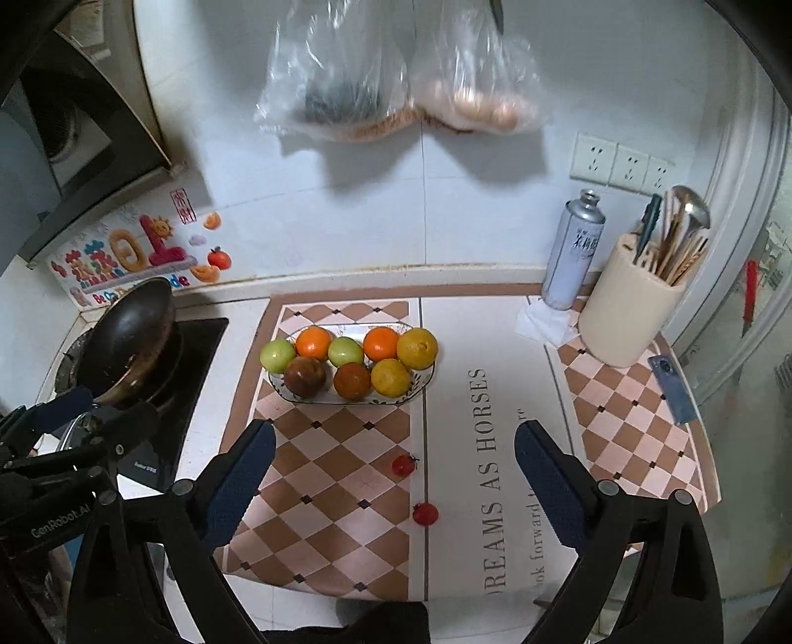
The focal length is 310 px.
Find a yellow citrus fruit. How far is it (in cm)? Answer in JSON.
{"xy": [416, 347], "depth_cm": 44.0}
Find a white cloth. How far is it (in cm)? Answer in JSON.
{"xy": [540, 323], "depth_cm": 52.8}
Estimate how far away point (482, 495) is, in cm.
36.2
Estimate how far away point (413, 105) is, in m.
0.327
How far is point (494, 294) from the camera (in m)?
0.602
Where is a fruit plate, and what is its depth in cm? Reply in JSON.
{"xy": [419, 376], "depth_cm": 47.6}
